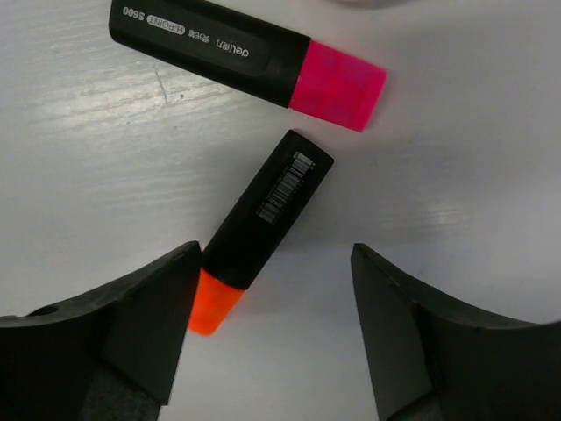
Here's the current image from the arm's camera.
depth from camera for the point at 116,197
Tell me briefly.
The z-distance from the camera to the point at 116,197 is 15.7 centimeters.

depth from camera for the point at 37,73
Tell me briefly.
The z-distance from the camera to the point at 37,73 is 14.0 centimeters.

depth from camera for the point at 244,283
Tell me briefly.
The z-distance from the camera to the point at 244,283 is 15.6 centimeters.

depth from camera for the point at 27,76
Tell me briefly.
The z-distance from the camera to the point at 27,76 is 14.1 centimeters.

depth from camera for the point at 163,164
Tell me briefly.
The z-distance from the camera to the point at 163,164 is 15.3 centimeters.

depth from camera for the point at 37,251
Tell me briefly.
The z-distance from the camera to the point at 37,251 is 16.5 centimeters.

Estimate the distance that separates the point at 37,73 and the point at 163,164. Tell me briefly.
As the crow flies, the point at 37,73 to the point at 163,164 is 6.2 centimeters.

